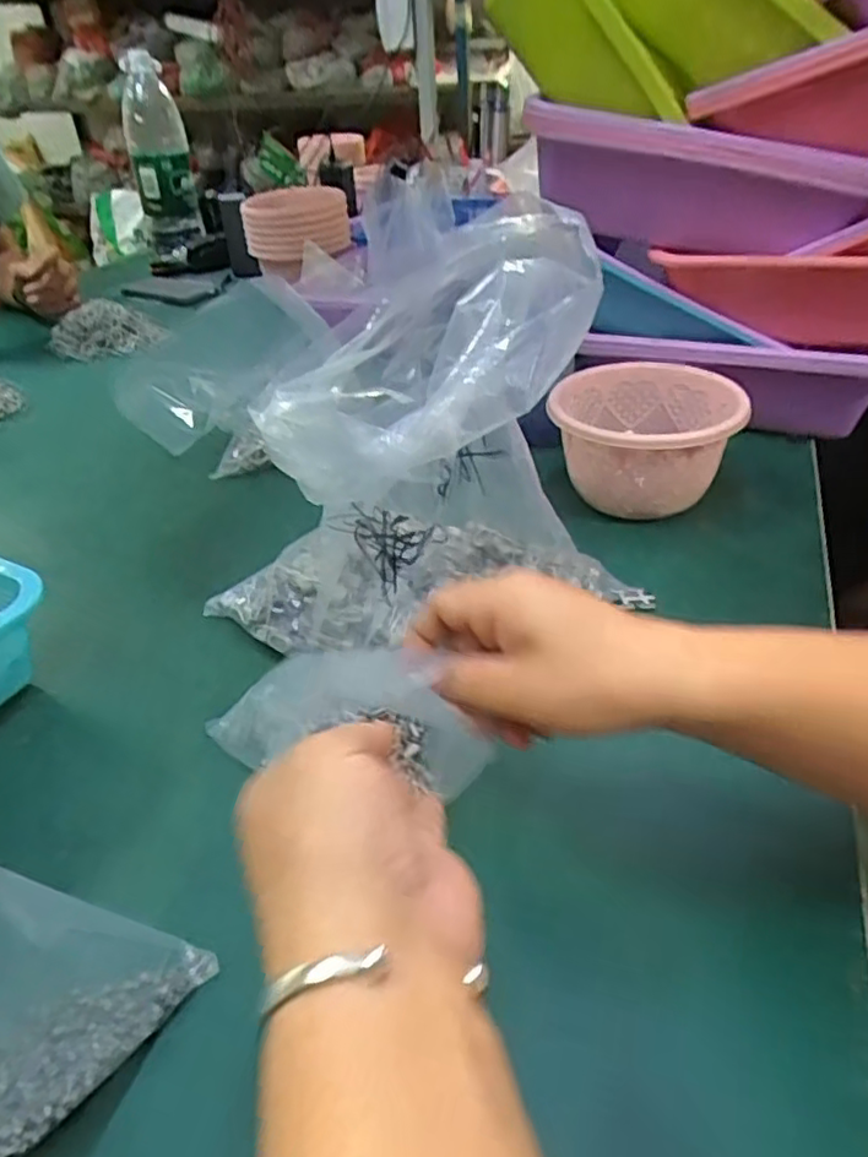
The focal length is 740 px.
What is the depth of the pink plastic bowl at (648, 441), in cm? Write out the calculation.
Endpoints: (547, 415), (751, 415)
Actual size ~ 16.8 cm
Apparent size = 751 - 547 = 204 px
Distance = focal length * actual size / apparent size = 740 * 16.8 / 204 = 60.9 cm
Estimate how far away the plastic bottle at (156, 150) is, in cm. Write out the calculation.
Endpoints: (132, 49), (181, 246)
Actual size ~ 37.1 cm
Apparent size = sqrt((181 - 132)**2 + (246 - 49)**2) = 203 px
Distance = focal length * actual size / apparent size = 740 * 37.1 / 203 = 135.2 cm
